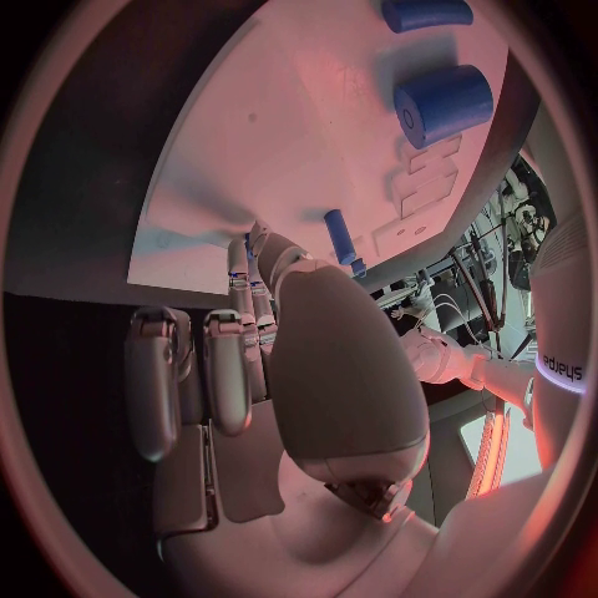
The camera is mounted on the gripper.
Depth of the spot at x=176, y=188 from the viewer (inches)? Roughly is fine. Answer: 3 in
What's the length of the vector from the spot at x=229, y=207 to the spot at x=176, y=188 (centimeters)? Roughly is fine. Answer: 4 cm
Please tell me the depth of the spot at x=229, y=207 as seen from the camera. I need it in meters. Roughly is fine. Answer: 0.12 m
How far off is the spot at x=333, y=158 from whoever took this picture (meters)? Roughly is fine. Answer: 0.10 m
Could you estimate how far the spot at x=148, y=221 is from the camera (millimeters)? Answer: 93 mm
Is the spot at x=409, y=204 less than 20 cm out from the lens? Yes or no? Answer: yes
